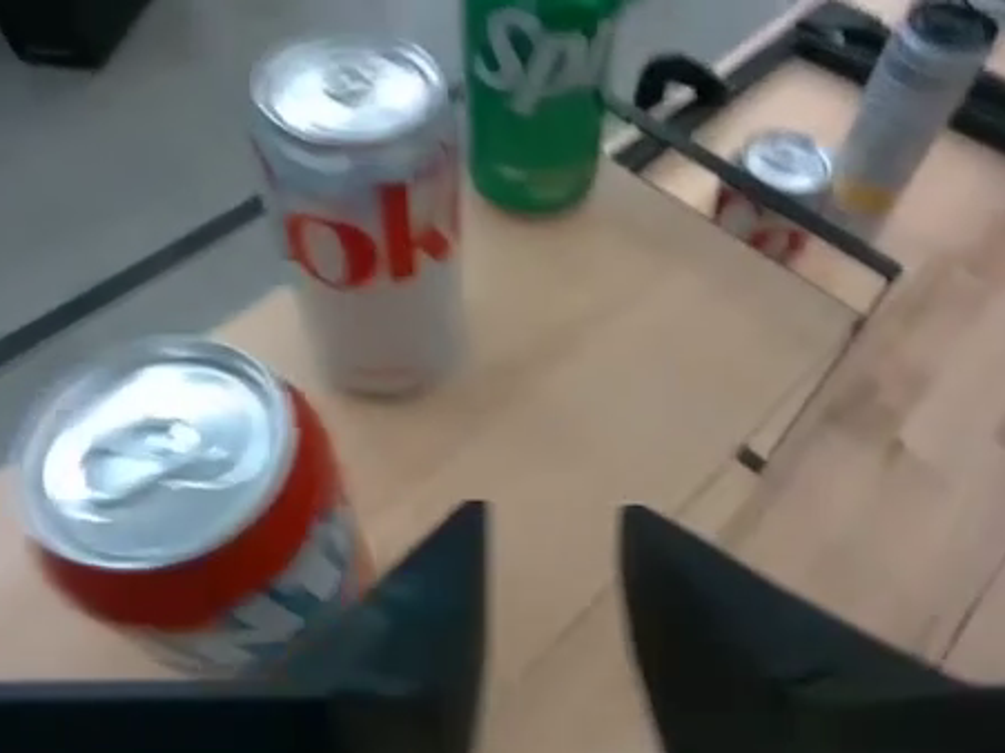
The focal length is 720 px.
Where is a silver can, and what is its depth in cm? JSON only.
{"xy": [364, 201], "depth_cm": 20.8}
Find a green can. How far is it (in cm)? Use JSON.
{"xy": [538, 90], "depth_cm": 28.8}
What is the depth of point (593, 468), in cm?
28.2
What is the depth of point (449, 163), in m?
0.22
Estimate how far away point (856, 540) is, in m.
0.42
